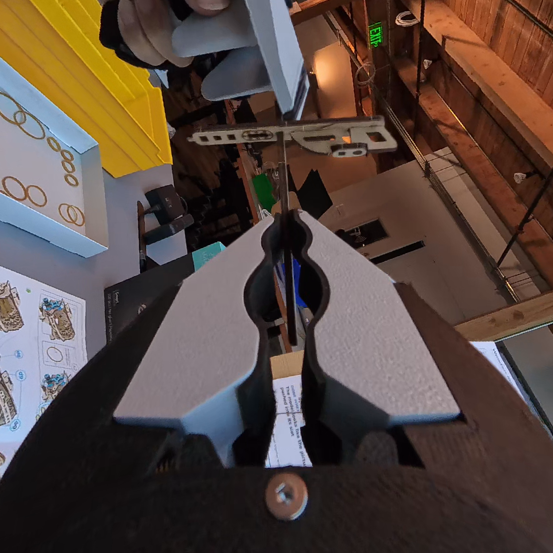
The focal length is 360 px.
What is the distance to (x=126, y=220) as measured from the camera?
1.983ft

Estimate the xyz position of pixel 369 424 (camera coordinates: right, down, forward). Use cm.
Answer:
(1.7, 2.6, 6.7)

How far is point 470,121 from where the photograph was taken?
4.468 m

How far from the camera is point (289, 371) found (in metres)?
0.492

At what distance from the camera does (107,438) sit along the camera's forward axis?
6.5 cm

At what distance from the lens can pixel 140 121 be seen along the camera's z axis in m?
0.651

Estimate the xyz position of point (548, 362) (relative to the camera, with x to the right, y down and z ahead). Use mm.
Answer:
(2716, 830, 3518)

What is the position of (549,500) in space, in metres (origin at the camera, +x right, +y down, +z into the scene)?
(0.041, 0.033, 0.054)

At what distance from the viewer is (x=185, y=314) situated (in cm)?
8.8

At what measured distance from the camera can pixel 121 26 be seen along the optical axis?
19.3cm

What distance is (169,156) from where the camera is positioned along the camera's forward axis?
594mm

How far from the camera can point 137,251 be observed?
1.981 feet

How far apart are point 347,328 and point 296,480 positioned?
3.6 cm
